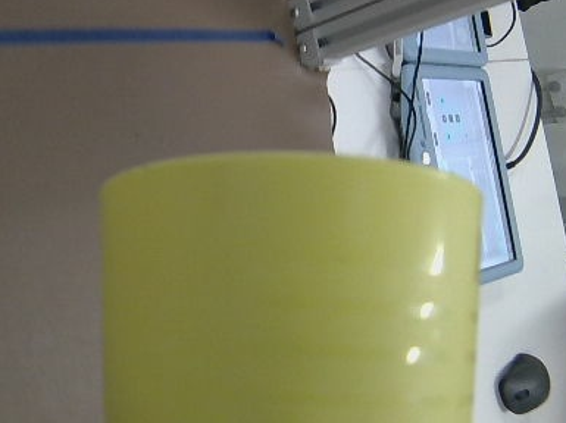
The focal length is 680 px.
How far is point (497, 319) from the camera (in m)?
0.96
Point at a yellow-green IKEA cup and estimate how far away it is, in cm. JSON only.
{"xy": [293, 293], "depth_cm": 10.5}
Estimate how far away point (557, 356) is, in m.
1.06
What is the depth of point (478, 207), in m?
0.13
